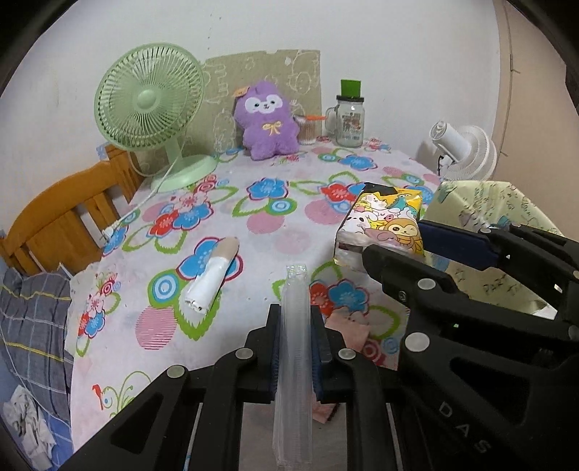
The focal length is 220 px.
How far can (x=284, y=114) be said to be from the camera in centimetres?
46.4

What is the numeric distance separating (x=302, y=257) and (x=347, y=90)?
46.2 centimetres

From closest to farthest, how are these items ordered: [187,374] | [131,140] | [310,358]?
1. [187,374]
2. [310,358]
3. [131,140]

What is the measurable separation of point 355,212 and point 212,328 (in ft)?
0.554

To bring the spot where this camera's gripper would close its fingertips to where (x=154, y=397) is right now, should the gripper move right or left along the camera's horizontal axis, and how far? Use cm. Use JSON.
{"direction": "left", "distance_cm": 4.3}

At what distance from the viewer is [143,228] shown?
333 mm

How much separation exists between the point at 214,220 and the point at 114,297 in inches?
7.58

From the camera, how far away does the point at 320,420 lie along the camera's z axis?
0.136m

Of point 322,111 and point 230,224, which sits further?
point 322,111

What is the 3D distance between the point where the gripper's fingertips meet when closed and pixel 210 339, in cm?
11.2

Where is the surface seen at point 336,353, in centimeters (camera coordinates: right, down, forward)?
(1.7, 3.7, 7.6)

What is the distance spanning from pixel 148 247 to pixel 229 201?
0.158 metres

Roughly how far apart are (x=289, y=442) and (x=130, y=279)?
29.3 centimetres

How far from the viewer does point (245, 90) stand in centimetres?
44.7

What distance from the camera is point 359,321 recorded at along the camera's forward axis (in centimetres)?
19.9

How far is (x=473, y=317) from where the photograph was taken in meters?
0.047

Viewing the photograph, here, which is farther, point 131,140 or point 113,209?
point 113,209

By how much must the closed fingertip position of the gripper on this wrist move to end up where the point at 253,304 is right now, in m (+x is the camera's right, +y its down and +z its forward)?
(-0.038, 0.017, 0.090)

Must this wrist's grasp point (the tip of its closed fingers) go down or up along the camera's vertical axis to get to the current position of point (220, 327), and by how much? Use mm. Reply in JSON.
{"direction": "down", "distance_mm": 38}

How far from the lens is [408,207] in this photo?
0.128m

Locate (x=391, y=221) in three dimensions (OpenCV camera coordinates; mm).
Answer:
(58, -19, 121)

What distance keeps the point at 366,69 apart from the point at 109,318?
863 mm

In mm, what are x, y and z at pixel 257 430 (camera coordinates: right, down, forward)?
(-27, 139, 133)

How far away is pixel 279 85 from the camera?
19.40 inches

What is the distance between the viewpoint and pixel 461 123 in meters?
0.688

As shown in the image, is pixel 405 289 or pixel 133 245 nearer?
pixel 405 289

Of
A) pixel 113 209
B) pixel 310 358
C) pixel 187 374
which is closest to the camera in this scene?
pixel 187 374
